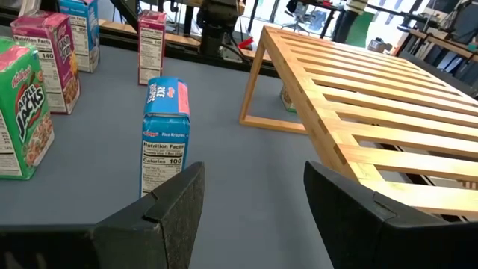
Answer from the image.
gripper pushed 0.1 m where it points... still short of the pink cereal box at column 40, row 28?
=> yes
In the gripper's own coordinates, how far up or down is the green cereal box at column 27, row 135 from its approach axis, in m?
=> down: 0.033 m
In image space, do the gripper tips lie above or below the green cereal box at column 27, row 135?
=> below
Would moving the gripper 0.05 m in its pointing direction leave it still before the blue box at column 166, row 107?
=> yes
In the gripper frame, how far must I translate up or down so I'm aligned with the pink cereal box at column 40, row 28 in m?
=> up: 0.070 m
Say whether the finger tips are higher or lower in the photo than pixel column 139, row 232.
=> higher
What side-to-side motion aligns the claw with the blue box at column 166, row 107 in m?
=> left: 0.070 m
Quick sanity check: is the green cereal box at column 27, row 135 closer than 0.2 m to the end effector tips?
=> no
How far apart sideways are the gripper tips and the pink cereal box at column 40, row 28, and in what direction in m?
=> left: 0.239 m
